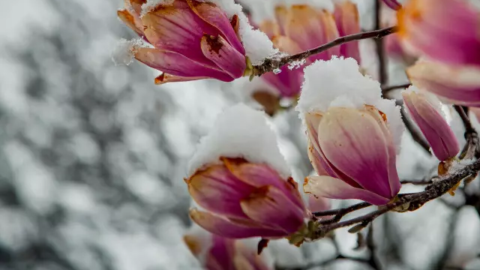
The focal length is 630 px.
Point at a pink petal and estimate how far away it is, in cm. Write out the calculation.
Pixel: (178, 64)
Edge pixels: (135, 52), (232, 79)
Apparent size = √((232 - 135)² + (79 - 52)²) = 101 px
True size ≈ 6.2 cm
Depth = focal length · true size / apparent size = 630 · 6.2 / 101 = 38.7 cm
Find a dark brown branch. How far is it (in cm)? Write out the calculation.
Pixel: (320, 49)
Edge pixels: (253, 71), (394, 26)
Apparent size = √((394 - 253)² + (71 - 26)²) = 148 px
True size ≈ 9.2 cm
Depth = focal length · true size / apparent size = 630 · 9.2 / 148 = 39.2 cm
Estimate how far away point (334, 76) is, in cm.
39.5
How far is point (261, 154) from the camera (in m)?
0.399
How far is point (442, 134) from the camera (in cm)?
40.2
